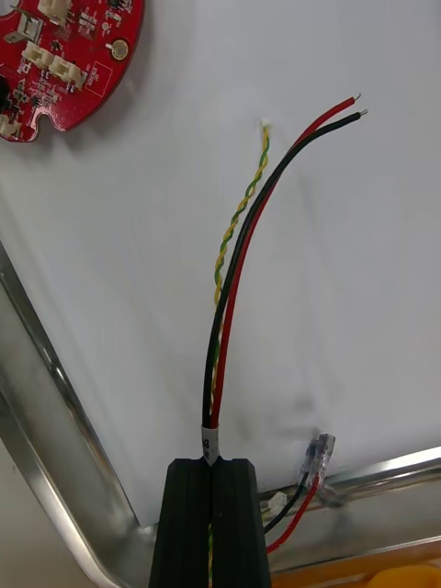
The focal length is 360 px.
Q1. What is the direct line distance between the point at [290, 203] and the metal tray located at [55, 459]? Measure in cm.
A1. About 14.7 cm, straight-line.

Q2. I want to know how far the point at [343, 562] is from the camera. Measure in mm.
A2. It's about 157 mm away.

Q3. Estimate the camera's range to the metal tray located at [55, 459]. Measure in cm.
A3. Somewhere near 15.6 cm.

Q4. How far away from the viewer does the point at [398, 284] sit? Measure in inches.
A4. That's 5.9 in.

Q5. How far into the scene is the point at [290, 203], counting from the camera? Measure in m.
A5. I'd estimate 0.143 m.

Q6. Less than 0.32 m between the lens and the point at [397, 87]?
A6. yes

